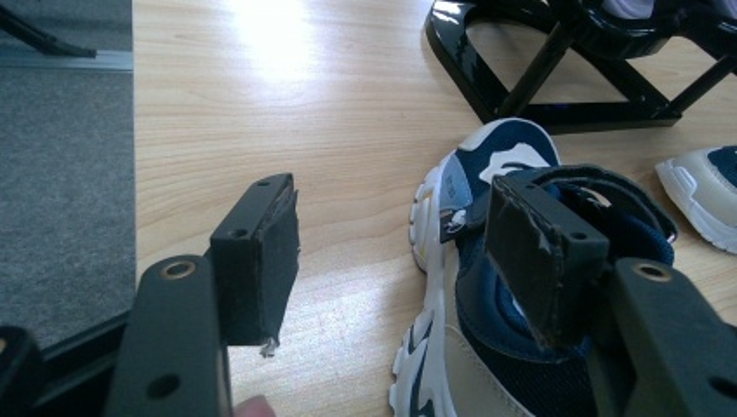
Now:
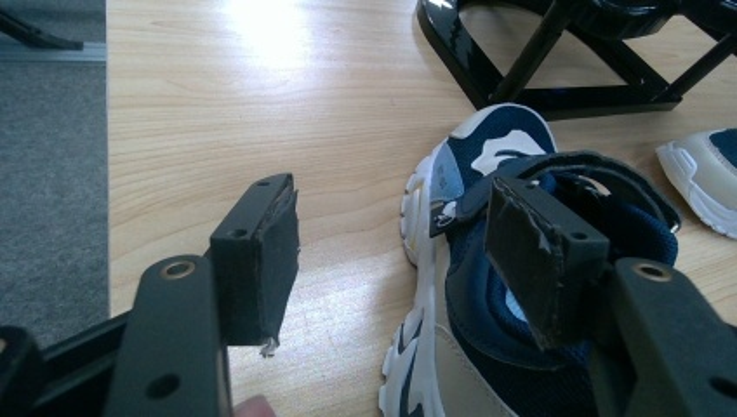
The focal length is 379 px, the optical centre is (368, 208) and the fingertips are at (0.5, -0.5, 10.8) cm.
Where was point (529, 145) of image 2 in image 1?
[534, 158]
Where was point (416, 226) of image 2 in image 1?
[425, 233]
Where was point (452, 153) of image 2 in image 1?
[461, 164]
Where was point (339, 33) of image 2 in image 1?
[352, 48]
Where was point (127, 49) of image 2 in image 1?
[153, 60]
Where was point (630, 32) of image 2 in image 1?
[630, 52]
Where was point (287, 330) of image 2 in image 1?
[303, 330]
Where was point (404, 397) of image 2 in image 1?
[414, 394]
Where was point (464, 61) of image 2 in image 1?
[470, 76]
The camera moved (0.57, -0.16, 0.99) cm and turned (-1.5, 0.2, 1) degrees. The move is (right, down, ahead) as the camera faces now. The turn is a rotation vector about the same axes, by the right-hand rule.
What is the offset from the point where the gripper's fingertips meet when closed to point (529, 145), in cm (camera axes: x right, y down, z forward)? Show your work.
Match in image 1: (534, 158)
Lens distortion: small
Corrected for the turn = (534, 158) rotated by (1.5, -0.2, -1) degrees = (532, 145)
Parallax in x = 532 - 529 = 3 px, too small to triangulate
Depth by eye ~ 21.5 cm
Right of the camera = (x - centre x) * depth / focal length = (529 - 368) * 21.5 / 379 = 9.1 cm
Down from the camera = (y - centre y) * depth / focal length = (145 - 208) * 21.5 / 379 = -3.6 cm
Offset = (right, down, depth) - fingertips = (9.1, -3.6, 21.5) - (0.5, -0.5, 10.8) = (8.6, -3.1, 10.7) cm
Between the fingers? no
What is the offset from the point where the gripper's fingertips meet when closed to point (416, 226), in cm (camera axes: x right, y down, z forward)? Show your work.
Match in image 1: (425, 233)
Lens distortion: small
Corrected for the turn = (425, 233) rotated by (1.5, -0.2, -1) degrees = (424, 222)
Parallax in x = 424 - 416 = 8 px, too small to triangulate
Depth by eye ~ 20.0 cm
Right of the camera = (x - centre x) * depth / focal length = (416 - 368) * 20.0 / 379 = 2.5 cm
Down from the camera = (y - centre y) * depth / focal length = (226 - 208) * 20.0 / 379 = 0.9 cm
Offset = (right, down, depth) - fingertips = (2.5, 0.9, 20.0) - (0.5, -0.5, 10.8) = (2.0, 1.4, 9.2) cm
Between the fingers? no
